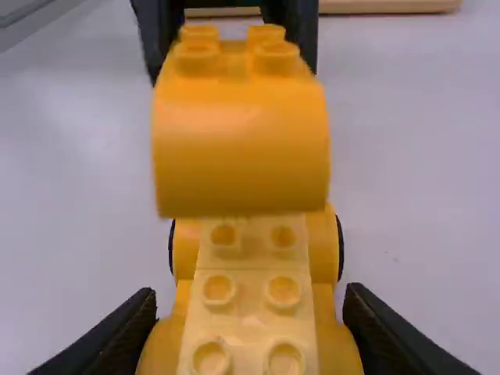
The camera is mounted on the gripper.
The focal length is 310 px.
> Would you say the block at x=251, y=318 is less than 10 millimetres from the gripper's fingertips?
no
